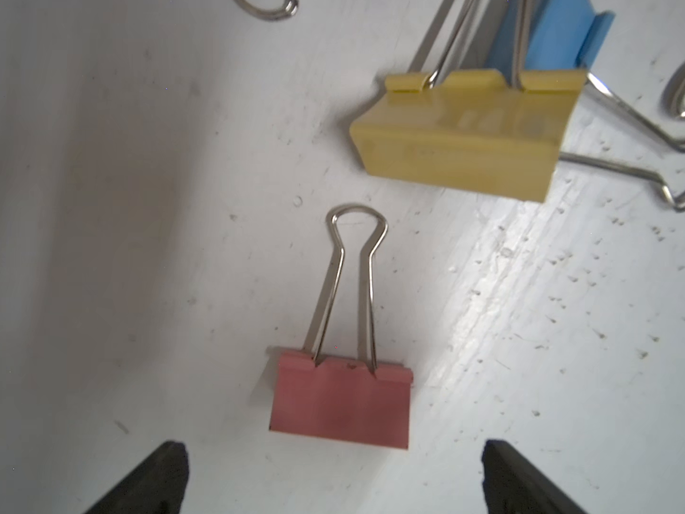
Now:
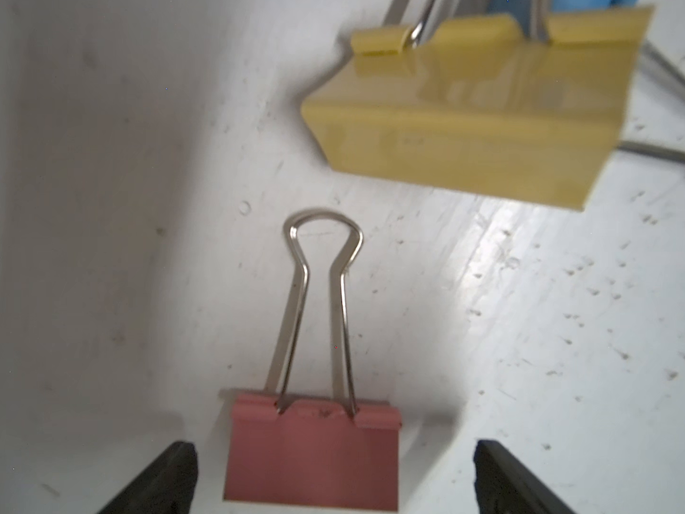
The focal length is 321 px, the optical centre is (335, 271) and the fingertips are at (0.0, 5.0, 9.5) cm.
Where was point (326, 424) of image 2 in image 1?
[352, 375]
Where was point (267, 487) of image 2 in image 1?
[304, 422]
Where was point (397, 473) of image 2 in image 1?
[408, 418]
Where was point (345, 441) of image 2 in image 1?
[367, 390]
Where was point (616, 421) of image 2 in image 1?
[596, 393]
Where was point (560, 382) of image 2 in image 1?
[547, 355]
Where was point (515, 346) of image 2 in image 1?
[508, 322]
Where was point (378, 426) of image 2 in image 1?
[394, 379]
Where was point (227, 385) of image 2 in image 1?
[273, 344]
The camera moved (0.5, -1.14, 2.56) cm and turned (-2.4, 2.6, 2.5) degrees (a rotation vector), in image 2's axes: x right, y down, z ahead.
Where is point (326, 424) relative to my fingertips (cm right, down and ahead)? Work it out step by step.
In image 1: (352, 375)
Lens distortion: small
Without the rotation = (352, 375) rotated by (2.4, -2.6, -2.5) degrees = (341, 360)
Disparity in y = 360 - 424 = -64 px
Pixels from centre = 360 - 271 = 89 px
Depth = (focal length · move down - pixels from centre · move ahead) / disparity = (321 · (-1.14) - 89 · 2.56) / (-64) = (-365.94 - 227.84) / (-64) = -593.78 / (-64) = 9.3 cm
Right of the camera ≈ -0.2 cm
Down from the camera ≈ 4.2 cm
From the fingertips = (right, down, depth) - fingertips = (-0.2, 4.2, 9.3) - (0.0, 5.0, 9.5) = (-0.2, -0.8, -0.2) cm
Between the fingers? yes
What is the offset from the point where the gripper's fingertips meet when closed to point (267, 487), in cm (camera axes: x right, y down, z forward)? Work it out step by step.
In image 1: (304, 422)
Lens distortion: small
Without the rotation = (304, 422) rotated by (2.4, -2.6, -2.5) degrees = (296, 408)
Disparity in y = 408 - 487 = -79 px
Pixels from centre = 408 - 271 = 137 px
Depth = (focal length · move down - pixels from centre · move ahead) / disparity = (321 · (-1.14) - 137 · 2.56) / (-79) = (-365.94 - 350.72) / (-79) = -716.66 / (-79) = 9.1 cm
Right of the camera ≈ -1.9 cm
Down from the camera ≈ 5.7 cm
From the fingertips = (right, down, depth) - fingertips = (-1.9, 5.7, 9.1) - (0.0, 5.0, 9.5) = (-1.9, 0.7, -0.4) cm
Between the fingers? yes
